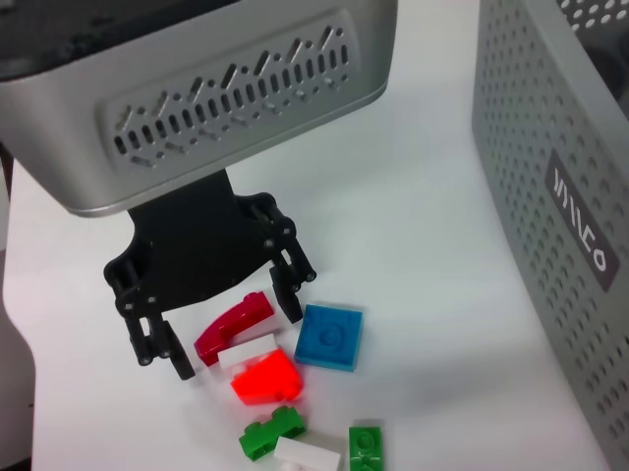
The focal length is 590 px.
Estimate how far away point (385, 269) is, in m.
0.342
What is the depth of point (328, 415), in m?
0.304
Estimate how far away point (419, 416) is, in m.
0.297
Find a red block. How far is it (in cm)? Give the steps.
Position in the image: (254, 309)
Opposite edges: (199, 355), (265, 298)
Apparent span = √((265 - 199)² + (355 - 298)²) = 87 px
Actual span ≈ 4.6 cm
Distance from the camera = focal length × actual span / apparent span = 590 × 4.6 / 87 = 31.2 cm
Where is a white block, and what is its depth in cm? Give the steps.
Position in the image: (237, 358)
Opposite edges: (220, 366), (276, 345)
Apparent span = √((276 - 220)² + (366 - 345)²) = 60 px
Actual span ≈ 3.1 cm
Distance from the camera = focal length × actual span / apparent span = 590 × 3.1 / 60 = 30.5 cm
